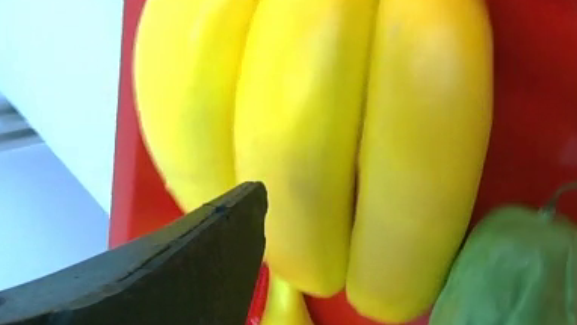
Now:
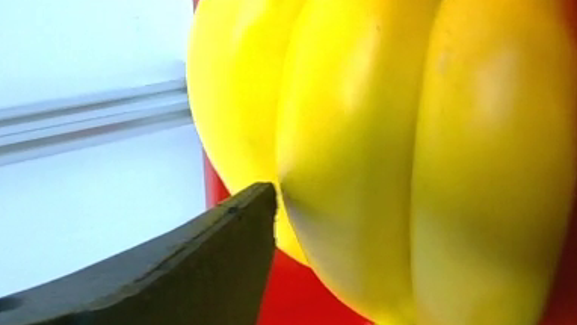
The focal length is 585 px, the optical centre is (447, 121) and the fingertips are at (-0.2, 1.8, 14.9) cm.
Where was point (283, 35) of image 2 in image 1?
[240, 21]
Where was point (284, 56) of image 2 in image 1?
[245, 39]
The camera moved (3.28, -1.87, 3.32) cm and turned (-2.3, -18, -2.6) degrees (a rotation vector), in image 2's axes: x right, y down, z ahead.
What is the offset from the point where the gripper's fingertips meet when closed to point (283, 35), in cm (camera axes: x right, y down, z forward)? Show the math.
Match in image 1: (240, 21)
Lens distortion: small
With the camera's turn undone = (240, 21) rotated by (2.3, 18, 2.6) degrees = (436, -2)
Parallax in x = 436 - 283 = 153 px
Pixels from centre = 436 - 447 = -11 px
Depth = (focal length * move right - pixels from centre * move ahead) / parallax = (585 * 3.28 - (-11) * 3.32) / 153 = (1918.8 - (-36.52)) / 153 = 1955.32 / 153 = 12.8 cm
Right of the camera = (x - centre x) * depth / focal length = (283 - 447) * 12.8 / 585 = -3.6 cm
Down from the camera = (y - centre y) * depth / focal length = (35 - 121) * 12.8 / 585 = -1.9 cm
From the fingertips = (right, down, depth) - fingertips = (-3.6, -1.9, 12.8) - (-0.2, 1.8, 14.9) = (-3.4, -3.7, -2.1) cm
Is that point where the fingertips would close? no
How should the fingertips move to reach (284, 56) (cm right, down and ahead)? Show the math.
Match in image 1: (245, 39)
Lens distortion: small
With the camera's turn undone = (245, 39) rotated by (2.3, 18, 2.6) degrees = (440, 15)
Parallax in x = 440 - 284 = 156 px
Pixels from centre = 440 - 447 = -7 px
Depth = (focal length * move right - pixels from centre * move ahead) / parallax = (585 * 3.28 - (-7) * 3.32) / 156 = (1918.8 - (-23.24)) / 156 = 1942.04 / 156 = 12.4 cm
Right of the camera = (x - centre x) * depth / focal length = (284 - 447) * 12.4 / 585 = -3.5 cm
Down from the camera = (y - centre y) * depth / focal length = (56 - 121) * 12.4 / 585 = -1.4 cm
From the fingertips = (right, down, depth) - fingertips = (-3.5, -1.4, 12.4) - (-0.2, 1.8, 14.9) = (-3.3, -3.2, -2.5) cm
Is that point where the fingertips would close? no
